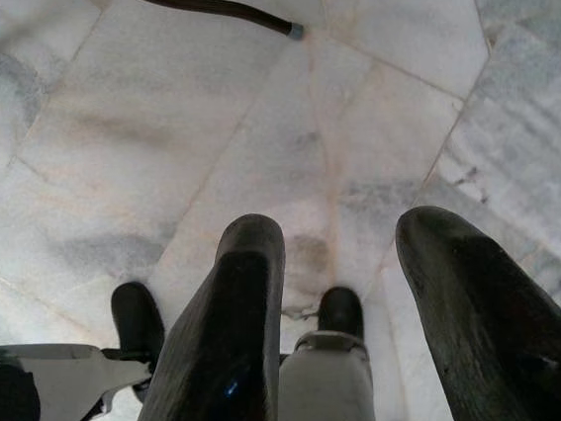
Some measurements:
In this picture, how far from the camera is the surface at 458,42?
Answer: About 25.9 inches.
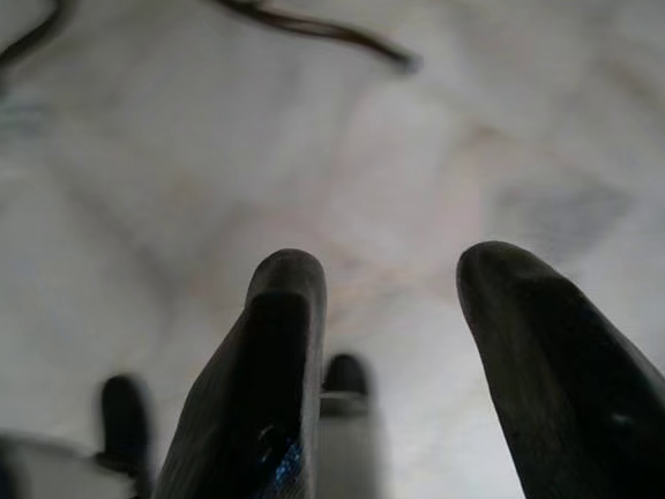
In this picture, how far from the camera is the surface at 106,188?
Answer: About 27.9 inches.
